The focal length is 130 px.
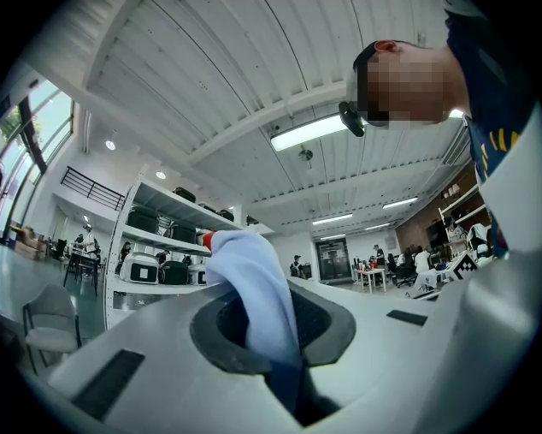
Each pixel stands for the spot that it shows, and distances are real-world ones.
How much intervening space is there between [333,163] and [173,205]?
2.606 metres

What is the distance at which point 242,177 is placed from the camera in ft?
8.198

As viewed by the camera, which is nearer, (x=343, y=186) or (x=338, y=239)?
(x=343, y=186)

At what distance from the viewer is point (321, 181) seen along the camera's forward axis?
2686mm

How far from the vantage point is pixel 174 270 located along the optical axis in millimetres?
1085

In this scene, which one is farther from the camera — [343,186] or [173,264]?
[343,186]

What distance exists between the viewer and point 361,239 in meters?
5.415

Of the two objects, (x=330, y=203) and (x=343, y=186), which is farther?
(x=330, y=203)

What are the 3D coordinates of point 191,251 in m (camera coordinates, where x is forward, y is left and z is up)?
(1.525, 1.040, -0.455)

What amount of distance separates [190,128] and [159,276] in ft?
6.083

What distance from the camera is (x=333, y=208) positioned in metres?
3.991

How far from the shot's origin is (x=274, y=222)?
4.756 metres

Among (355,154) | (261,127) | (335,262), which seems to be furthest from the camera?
(335,262)

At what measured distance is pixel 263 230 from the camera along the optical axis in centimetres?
543.5

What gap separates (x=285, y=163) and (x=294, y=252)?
420.4 cm

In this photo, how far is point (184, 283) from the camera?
1147 millimetres

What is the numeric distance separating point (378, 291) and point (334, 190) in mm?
4017

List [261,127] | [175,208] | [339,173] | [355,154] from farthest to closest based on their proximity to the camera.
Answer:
[339,173], [355,154], [261,127], [175,208]

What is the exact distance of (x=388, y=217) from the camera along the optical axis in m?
4.935

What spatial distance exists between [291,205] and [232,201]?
168.0cm

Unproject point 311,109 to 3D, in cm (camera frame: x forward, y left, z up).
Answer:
(128.5, -50.5, 133.8)

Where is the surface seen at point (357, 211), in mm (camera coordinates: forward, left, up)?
(4271, -3211, 181)

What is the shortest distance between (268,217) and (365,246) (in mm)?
4857
